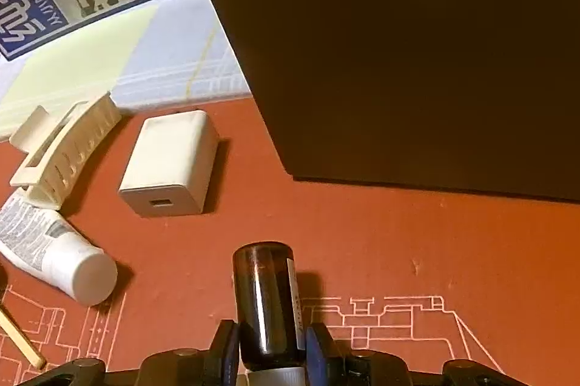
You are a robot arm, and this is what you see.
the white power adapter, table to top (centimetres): 2.3
